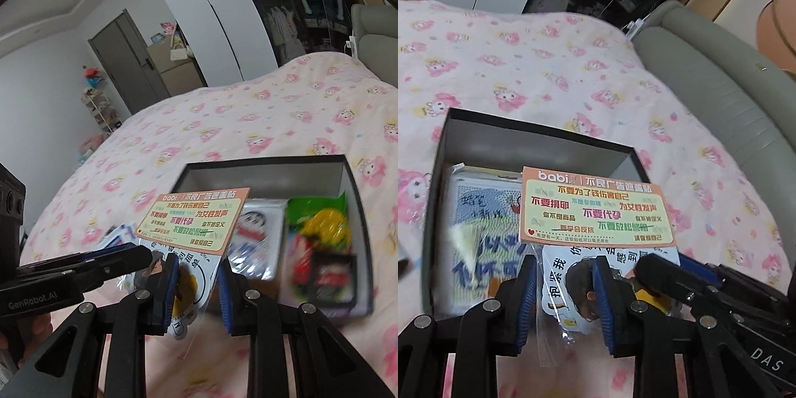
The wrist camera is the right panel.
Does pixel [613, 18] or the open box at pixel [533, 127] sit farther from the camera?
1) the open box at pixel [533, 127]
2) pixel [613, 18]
2
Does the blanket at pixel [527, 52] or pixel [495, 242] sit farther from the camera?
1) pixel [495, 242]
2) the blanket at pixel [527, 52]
2
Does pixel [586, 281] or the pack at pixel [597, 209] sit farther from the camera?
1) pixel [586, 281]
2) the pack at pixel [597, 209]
2
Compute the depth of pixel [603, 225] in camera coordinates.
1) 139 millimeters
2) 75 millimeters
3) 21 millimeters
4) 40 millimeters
1
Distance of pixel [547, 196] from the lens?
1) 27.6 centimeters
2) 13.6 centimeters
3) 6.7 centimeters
2
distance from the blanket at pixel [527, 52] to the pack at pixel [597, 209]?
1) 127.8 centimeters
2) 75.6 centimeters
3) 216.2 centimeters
2
